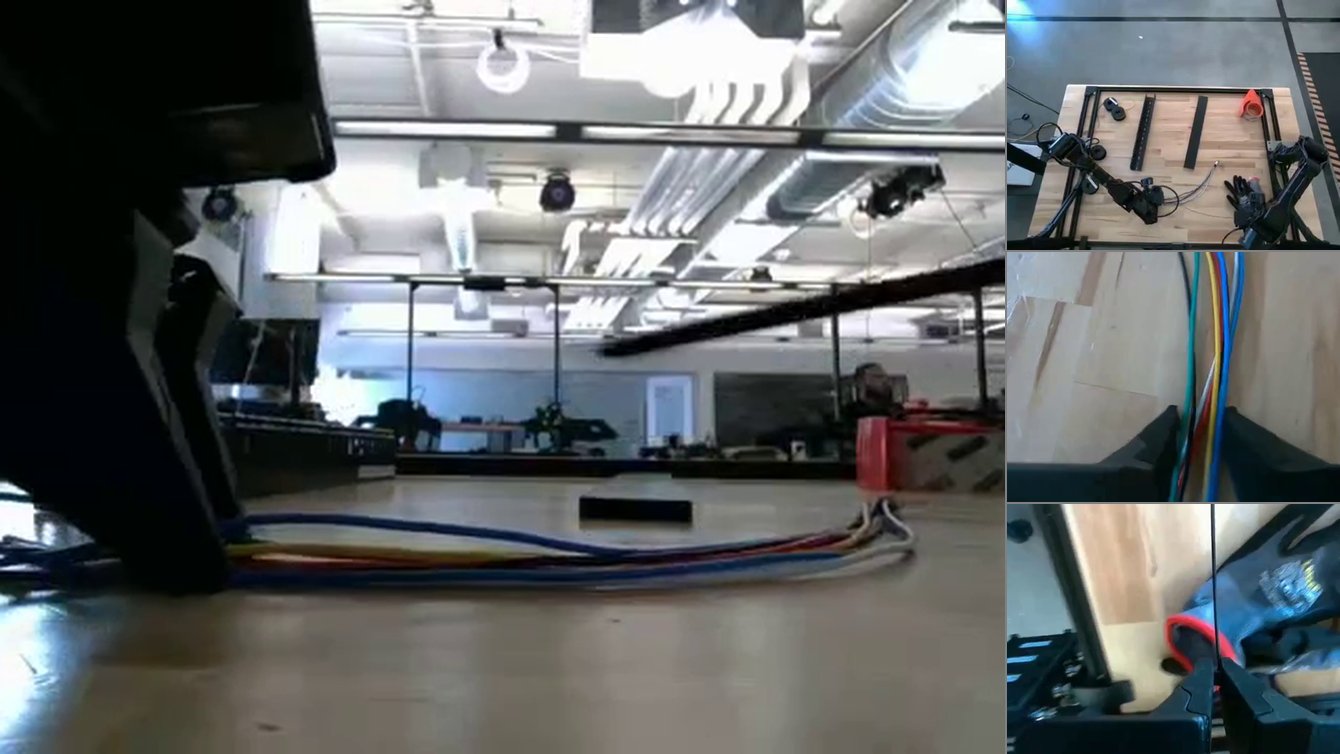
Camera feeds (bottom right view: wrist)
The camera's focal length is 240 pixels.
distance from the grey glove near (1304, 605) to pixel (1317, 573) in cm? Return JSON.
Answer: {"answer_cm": 2.7}
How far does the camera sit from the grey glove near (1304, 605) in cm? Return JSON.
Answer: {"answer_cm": 18.1}
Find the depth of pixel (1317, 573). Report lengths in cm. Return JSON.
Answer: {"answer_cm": 17.5}
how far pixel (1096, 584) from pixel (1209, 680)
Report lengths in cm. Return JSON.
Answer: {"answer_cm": 15.6}
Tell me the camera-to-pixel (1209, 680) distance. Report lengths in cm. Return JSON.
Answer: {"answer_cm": 7.7}
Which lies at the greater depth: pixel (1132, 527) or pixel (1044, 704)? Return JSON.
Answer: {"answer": "pixel (1044, 704)"}
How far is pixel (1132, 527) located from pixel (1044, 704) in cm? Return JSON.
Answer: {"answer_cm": 25.6}
